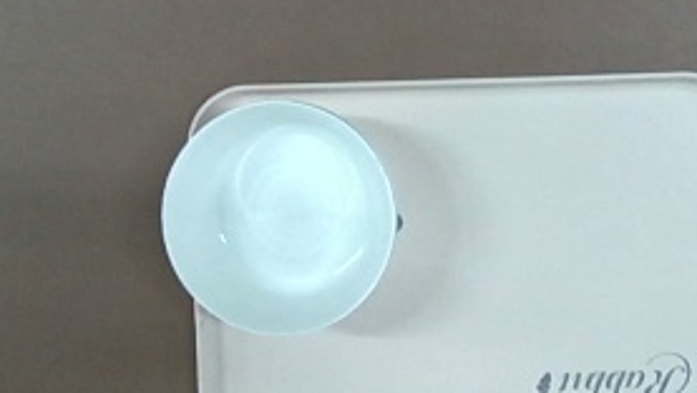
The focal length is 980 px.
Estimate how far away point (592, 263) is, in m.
0.54
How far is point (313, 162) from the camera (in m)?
0.53
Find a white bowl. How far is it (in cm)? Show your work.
Position in the image: (278, 195)
Opposite edges: (162, 217), (396, 217)
Size in pixels = 396 - 162 = 234 px
True size: about 11.8 cm
Depth = focal length * true size / size in pixels = 980 * 11.8 / 234 = 49.4 cm
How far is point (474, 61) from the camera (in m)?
0.54
